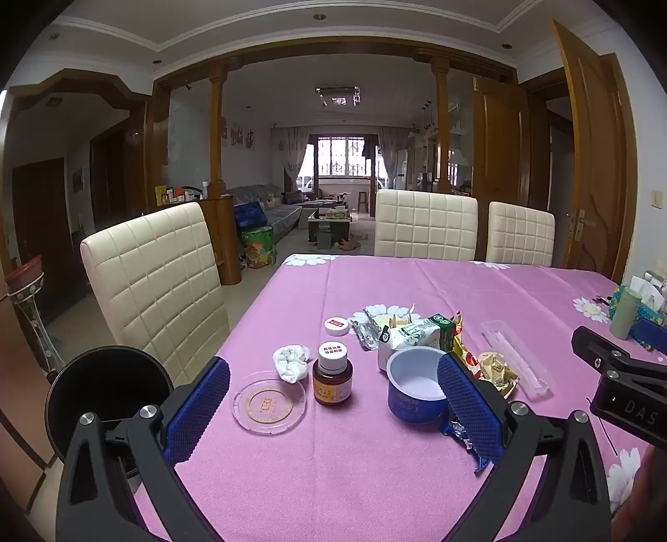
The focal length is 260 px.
Would moving the gripper rightward in the image take it from the blue cup toward the tissue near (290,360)?

no

If the arm must stay on the far side of the tissue from the blue cup, which side of the tissue should it be on, right or left?

left

